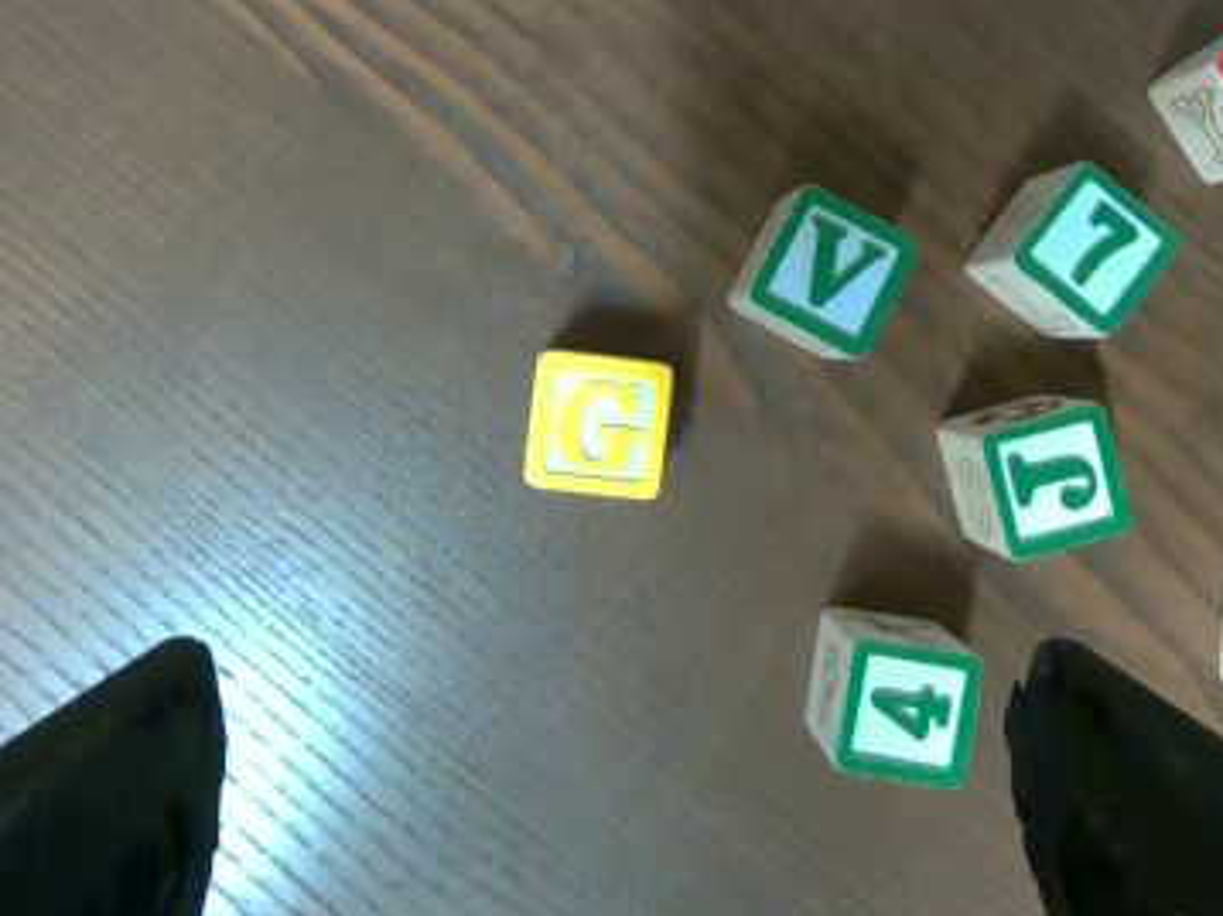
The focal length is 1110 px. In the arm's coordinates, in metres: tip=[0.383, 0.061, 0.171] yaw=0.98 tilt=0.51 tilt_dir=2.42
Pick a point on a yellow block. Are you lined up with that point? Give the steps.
Yellow block: pixel (596, 432)
Where the gripper would land: (553, 500)
Offset right in the picture ~ 0.009 m
Offset up in the picture ~ 0.016 m
Picture right, in the arm's axes = (cos(yaw), sin(yaw)) = (cos(0.98), sin(0.98)) = (0.557, 0.830)
Picture up, in the arm's axes = (-sin(yaw), cos(yaw)) = (-0.830, 0.557)
Move = offset right * picture right + offset up * picture up = 0.009 * (0.557, 0.830) + 0.016 * (-0.830, 0.557) = (-0.008, 0.016) m
Target = tip + move = (0.383, 0.061) + (-0.008, 0.016) = (0.375, 0.077) m
Distance to move = sqrt((-0.008)**2 + 0.016**2) = 0.018 m
Lined up (within 0.02 m)? 0.018 < 0.02, so yes
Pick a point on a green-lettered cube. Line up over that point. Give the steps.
Green-lettered cube: pixel (893, 692)
Where the gripper would land: (553, 500)
Offset right in the picture ~ 0.077 m
Offset up in the picture ~ -0.041 m
Picture right, in the arm's axes = (cos(yaw), sin(yaw)) = (cos(0.98), sin(0.98)) = (0.557, 0.830)
Picture up, in the arm's axes = (-sin(yaw), cos(yaw)) = (-0.830, 0.557)
Move = offset right * picture right + offset up * picture up = 0.077 * (0.557, 0.830) + (-0.041) * (-0.830, 0.557) = (0.077, 0.041) m
Target = tip + move = (0.383, 0.061) + (0.077, 0.041) = (0.460, 0.102) m
Distance to move = sqrt(0.077**2 + 0.041**2) = 0.087 m
Lined up to begin with (within 0.02 m)? 0.087 >= 0.02, so no
